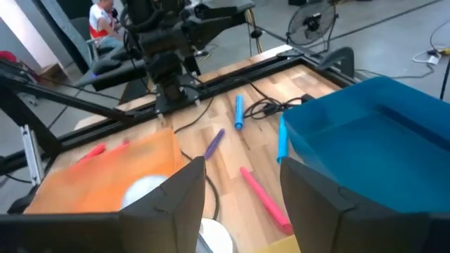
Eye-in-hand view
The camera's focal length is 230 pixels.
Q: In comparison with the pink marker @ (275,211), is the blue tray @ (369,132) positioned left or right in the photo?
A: right
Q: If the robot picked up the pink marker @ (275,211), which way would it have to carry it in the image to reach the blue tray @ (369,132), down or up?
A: up
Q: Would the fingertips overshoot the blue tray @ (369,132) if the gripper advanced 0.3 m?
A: yes
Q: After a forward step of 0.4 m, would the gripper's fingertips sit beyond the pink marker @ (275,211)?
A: yes
